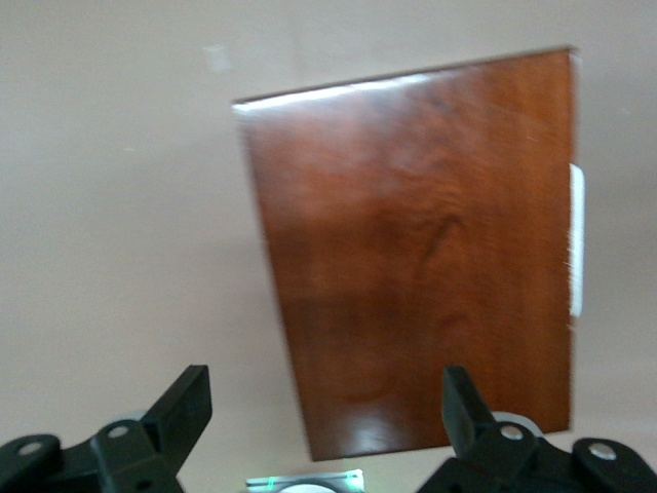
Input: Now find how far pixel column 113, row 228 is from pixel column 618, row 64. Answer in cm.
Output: About 68 centimeters apart.
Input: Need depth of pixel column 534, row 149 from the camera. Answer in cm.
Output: About 31 centimeters from the camera.
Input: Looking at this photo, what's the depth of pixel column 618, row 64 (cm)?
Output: I'd say 48 centimeters.
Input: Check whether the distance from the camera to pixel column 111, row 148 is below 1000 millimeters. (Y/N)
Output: Y
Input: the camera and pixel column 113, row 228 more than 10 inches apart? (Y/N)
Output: Y
